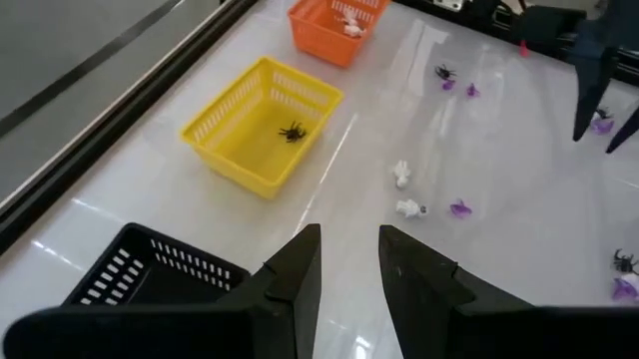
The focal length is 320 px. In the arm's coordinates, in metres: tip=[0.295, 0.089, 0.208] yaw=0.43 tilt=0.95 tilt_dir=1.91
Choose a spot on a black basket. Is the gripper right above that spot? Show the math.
Black basket: pixel (150, 270)
Where the gripper would land: (302, 339)
Offset right in the image ~ -0.140 m
Offset up in the image ~ 0.051 m
Image right, in the arm's axes = (cos(yaw), sin(yaw)) = (cos(0.43), sin(0.43)) = (0.909, 0.417)
Image up, in the arm's axes = (-sin(yaw), cos(yaw)) = (-0.417, 0.909)
Move = offset right * image right + offset up * image up = -0.140 * (0.909, 0.417) + 0.051 * (-0.417, 0.909) = (-0.149, -0.012) m
Goal = tip + move = (0.295, 0.089) + (-0.149, -0.012) = (0.146, 0.077) m
Distance to move = sqrt((-0.149)**2 + (-0.012)**2) = 0.149 m
Lined up (within 0.02 m)? 0.149 >= 0.02, so no
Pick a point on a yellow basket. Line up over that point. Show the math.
Yellow basket: pixel (276, 98)
Where the gripper would land: (302, 339)
Offset right in the image ~ -0.046 m
Offset up in the image ~ 0.275 m
Image right, in the arm's axes = (cos(yaw), sin(yaw)) = (cos(0.43), sin(0.43)) = (0.909, 0.417)
Image up, in the arm's axes = (-sin(yaw), cos(yaw)) = (-0.417, 0.909)
Move = offset right * image right + offset up * image up = -0.046 * (0.909, 0.417) + 0.275 * (-0.417, 0.909) = (-0.156, 0.231) m
Goal = tip + move = (0.295, 0.089) + (-0.156, 0.231) = (0.139, 0.320) m
Distance to move = sqrt((-0.156)**2 + 0.231**2) = 0.279 m
Lined up before moving (within 0.02 m)? 0.279 >= 0.02, so no
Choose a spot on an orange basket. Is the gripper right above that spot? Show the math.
Orange basket: pixel (329, 44)
Where the gripper would land: (302, 339)
Offset right in the image ~ 0.020 m
Offset up in the image ~ 0.370 m
Image right, in the arm's axes = (cos(yaw), sin(yaw)) = (cos(0.43), sin(0.43)) = (0.909, 0.417)
Image up, in the arm's axes = (-sin(yaw), cos(yaw)) = (-0.417, 0.909)
Move = offset right * image right + offset up * image up = 0.020 * (0.909, 0.417) + 0.370 * (-0.417, 0.909) = (-0.136, 0.345) m
Goal = tip + move = (0.295, 0.089) + (-0.136, 0.345) = (0.159, 0.434) m
Distance to move = sqrt((-0.136)**2 + 0.345**2) = 0.371 m
Lined up (within 0.02 m)? 0.371 >= 0.02, so no
